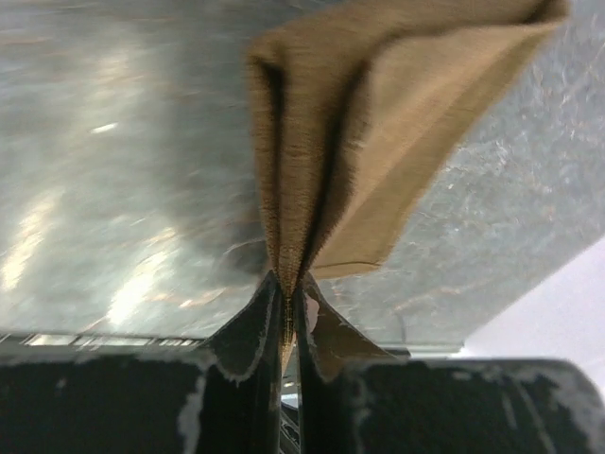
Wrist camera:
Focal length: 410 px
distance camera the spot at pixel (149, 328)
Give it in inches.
The spot at pixel (149, 328) sits about 11.9 in away.
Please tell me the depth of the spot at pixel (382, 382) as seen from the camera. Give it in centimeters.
The spot at pixel (382, 382) sits about 3.2 cm away.
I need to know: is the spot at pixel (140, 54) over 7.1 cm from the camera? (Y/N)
Y
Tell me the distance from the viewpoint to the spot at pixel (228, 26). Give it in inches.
Close to 6.6 in.
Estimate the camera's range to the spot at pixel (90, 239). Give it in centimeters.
About 21.8 cm from the camera.
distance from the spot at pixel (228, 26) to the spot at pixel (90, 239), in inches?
Roughly 5.2 in.
